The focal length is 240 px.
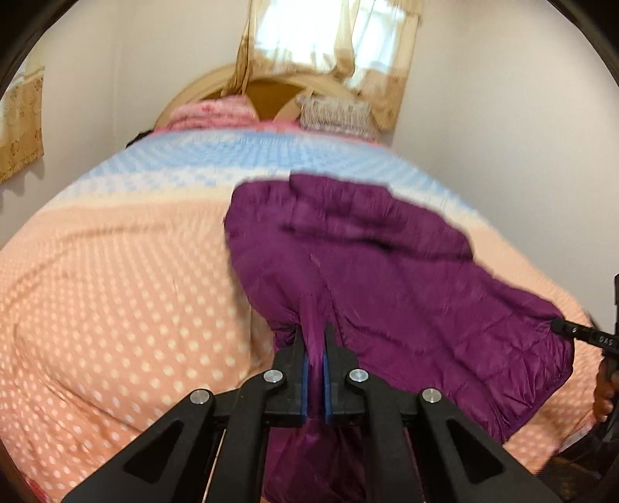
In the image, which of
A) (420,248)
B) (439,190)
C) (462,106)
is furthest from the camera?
(462,106)

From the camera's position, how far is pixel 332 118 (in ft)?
4.84

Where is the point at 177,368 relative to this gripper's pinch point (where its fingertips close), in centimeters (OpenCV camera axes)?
(-11.2, 5.2, 3.4)

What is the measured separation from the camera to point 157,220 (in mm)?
352

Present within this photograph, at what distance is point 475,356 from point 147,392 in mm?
300

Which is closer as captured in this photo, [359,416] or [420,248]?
[359,416]

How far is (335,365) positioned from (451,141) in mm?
2232

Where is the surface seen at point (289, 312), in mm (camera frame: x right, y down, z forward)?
(-13, 29, 143)

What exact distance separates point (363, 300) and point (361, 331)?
1.58 inches

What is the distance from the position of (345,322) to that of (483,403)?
15.3 cm

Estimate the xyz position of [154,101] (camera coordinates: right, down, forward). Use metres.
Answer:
(-1.340, -1.399, 1.341)

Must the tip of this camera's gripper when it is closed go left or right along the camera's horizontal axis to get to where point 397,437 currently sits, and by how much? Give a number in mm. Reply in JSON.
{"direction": "right", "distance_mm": 23}

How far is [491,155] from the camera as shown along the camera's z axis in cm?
121.5

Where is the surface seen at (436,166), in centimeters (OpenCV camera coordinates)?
(116.8, -92.1, 188.4)

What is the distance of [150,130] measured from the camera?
1395 millimetres

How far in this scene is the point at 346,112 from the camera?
59.56 inches

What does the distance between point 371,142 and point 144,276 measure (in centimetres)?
161.3

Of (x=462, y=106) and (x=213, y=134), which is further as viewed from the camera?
(x=462, y=106)

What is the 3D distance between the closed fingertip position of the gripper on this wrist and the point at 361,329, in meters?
0.09

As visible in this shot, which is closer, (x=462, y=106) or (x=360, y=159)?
(x=360, y=159)

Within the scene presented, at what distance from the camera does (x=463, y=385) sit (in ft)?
0.52

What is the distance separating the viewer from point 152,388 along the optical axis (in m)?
0.15

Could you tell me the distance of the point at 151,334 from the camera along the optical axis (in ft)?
0.62

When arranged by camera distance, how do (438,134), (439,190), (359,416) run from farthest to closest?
(438,134)
(439,190)
(359,416)

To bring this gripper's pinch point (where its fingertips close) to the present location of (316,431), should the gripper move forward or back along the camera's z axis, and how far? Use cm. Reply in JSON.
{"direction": "back", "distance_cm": 3.1}

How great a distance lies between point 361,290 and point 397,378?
10.1 centimetres

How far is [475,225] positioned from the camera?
0.60 metres
